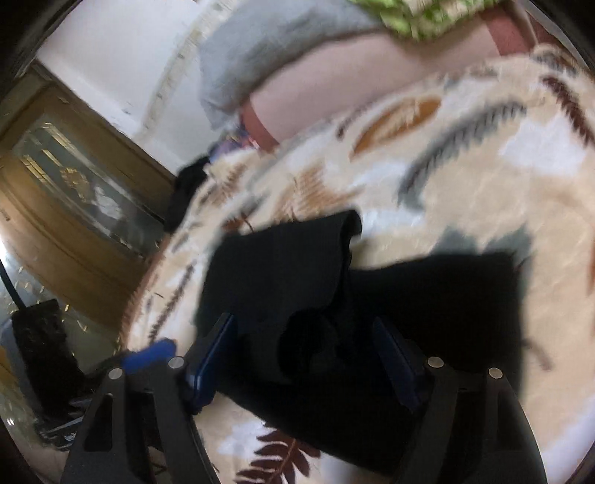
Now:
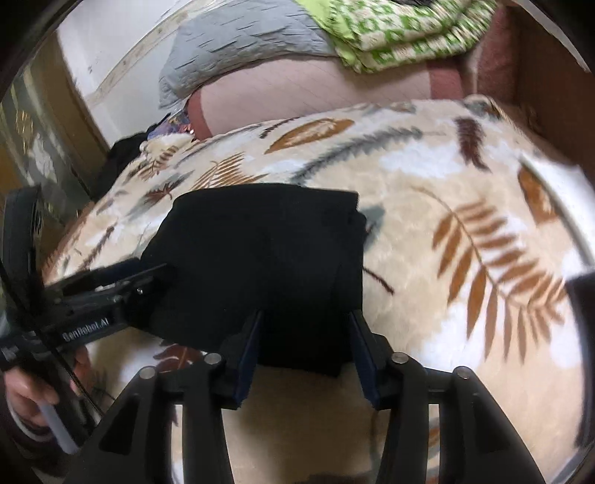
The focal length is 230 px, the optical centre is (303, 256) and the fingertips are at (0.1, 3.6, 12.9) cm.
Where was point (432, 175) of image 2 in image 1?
[566, 172]
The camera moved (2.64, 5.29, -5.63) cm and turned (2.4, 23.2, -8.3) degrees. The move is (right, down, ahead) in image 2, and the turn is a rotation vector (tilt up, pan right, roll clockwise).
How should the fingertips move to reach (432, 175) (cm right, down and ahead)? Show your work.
Same point in image 1: (566, 172)
Lens distortion: noticeable, but triangulation still works here
With the camera's turn undone = (566, 172) rotated by (-2.4, -23.2, 8.3) degrees = (418, 226)
Parallax in y = 226 − 175 = 51 px
Pixels from centre = 226 − 256 = -30 px
Depth = (focal length × move down − pixels from centre × move ahead) / parallax = (230 × 5.29 − (-30) × (-5.63)) / 51 = (1216.7 − 168.9) / 51 = 1047.8 / 51 = 20.5 cm
Right of the camera ≈ 13.7 cm
Down from the camera ≈ -8.6 cm
Offset = (right, down, depth) − fingertips = (13.7, -8.6, 20.5) − (0.1, 3.6, 12.9) = (13.6, -12.2, 7.6) cm
Between the fingers? no
